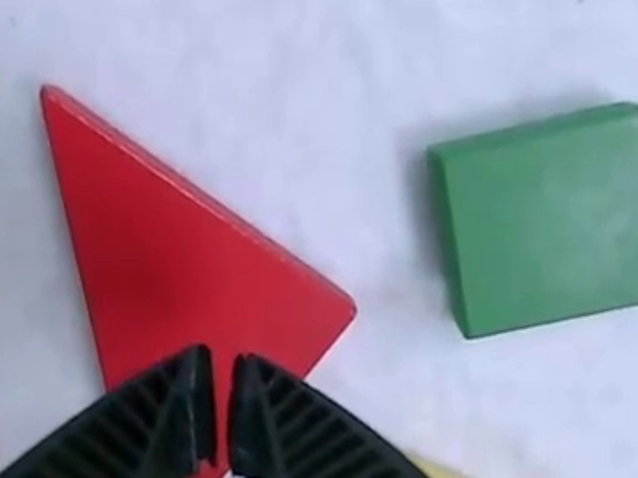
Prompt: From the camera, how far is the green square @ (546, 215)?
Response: Looks like 143 millimeters.

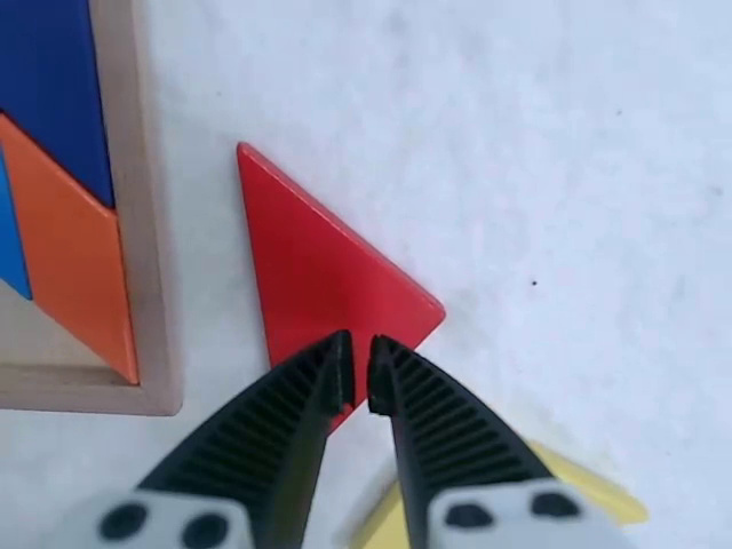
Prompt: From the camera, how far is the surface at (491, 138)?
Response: Looks like 130 millimeters.

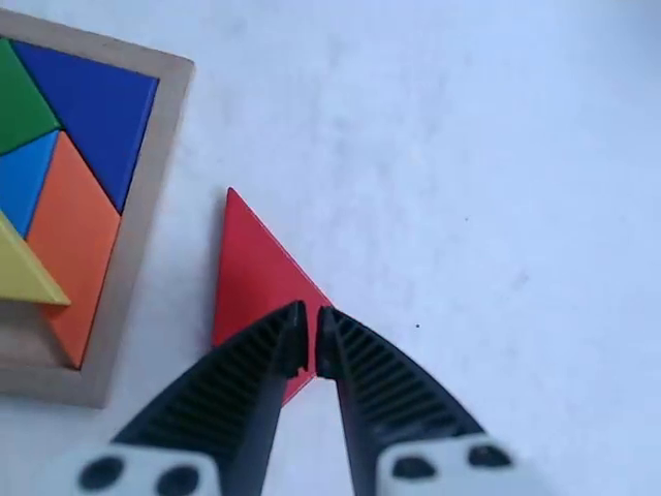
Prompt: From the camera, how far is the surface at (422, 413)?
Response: Looks like 88 millimeters.

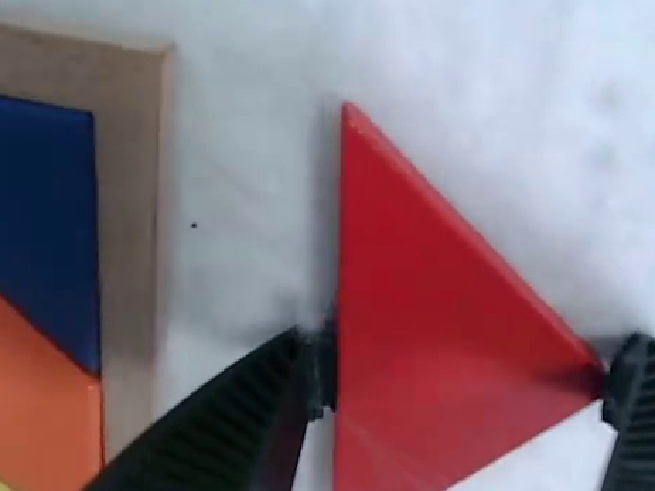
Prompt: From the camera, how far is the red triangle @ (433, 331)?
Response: Looks like 110 millimeters.

